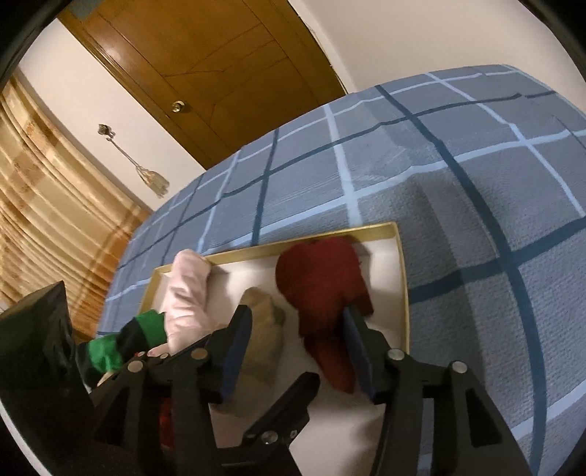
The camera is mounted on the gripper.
| straight-line distance the spot at pixel [383, 363] to the brown wooden door @ [205, 73] | 124 cm |
| the brown wooden door @ [205, 73] depth | 77 cm |
| the spot at pixel [485, 185] distance from lens | 13 cm |
